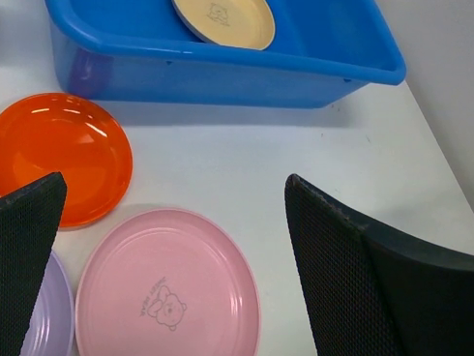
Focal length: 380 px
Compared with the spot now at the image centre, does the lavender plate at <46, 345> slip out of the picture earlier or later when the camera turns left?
later
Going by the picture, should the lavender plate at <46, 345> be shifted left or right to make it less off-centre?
right
